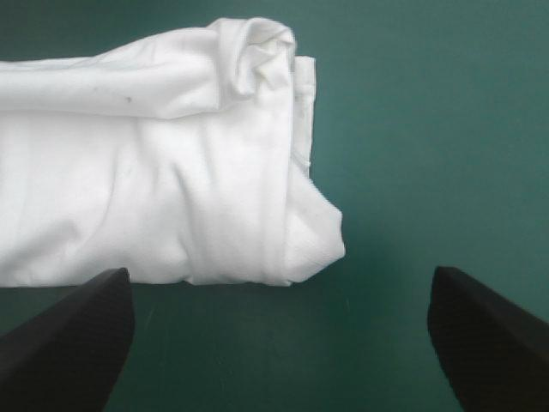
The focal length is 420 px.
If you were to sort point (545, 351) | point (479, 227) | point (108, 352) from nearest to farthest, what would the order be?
point (545, 351) → point (108, 352) → point (479, 227)

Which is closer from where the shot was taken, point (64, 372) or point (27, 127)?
point (64, 372)

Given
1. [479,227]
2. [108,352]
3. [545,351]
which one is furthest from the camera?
[479,227]

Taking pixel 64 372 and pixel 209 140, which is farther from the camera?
pixel 209 140

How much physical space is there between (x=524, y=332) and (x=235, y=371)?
18.6cm

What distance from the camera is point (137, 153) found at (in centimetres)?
24.1

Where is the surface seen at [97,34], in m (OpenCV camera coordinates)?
(-0.110, -0.094, 0.266)

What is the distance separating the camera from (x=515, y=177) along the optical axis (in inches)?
9.07

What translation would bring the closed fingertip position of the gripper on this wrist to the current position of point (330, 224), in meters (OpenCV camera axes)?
(0.028, -0.012, 0.095)

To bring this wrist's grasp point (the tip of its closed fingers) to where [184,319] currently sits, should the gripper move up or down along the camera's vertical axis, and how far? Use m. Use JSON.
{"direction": "down", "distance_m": 0.045}

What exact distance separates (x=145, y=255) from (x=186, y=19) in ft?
0.472

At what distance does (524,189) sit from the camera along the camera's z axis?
0.752 ft

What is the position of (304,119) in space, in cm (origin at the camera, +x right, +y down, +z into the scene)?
(1.8, -3.8, 24.1)

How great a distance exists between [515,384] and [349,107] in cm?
18.3

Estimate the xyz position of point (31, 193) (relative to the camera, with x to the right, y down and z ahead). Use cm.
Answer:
(-14.1, 0.4, 24.8)

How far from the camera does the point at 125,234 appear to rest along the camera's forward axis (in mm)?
231

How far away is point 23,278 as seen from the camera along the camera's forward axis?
0.806 feet

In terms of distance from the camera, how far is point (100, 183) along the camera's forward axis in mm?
245

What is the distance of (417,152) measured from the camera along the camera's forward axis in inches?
9.37

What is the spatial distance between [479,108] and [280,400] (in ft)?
0.639

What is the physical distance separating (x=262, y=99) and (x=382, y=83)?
0.070 meters

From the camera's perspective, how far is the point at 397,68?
24.4 centimetres

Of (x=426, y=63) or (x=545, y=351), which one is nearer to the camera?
(x=545, y=351)

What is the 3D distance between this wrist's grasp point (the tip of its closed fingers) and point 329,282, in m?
0.120

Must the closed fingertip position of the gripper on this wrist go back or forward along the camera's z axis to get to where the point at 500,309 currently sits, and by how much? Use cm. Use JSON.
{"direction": "back", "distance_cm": 2.9}

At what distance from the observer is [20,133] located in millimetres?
254
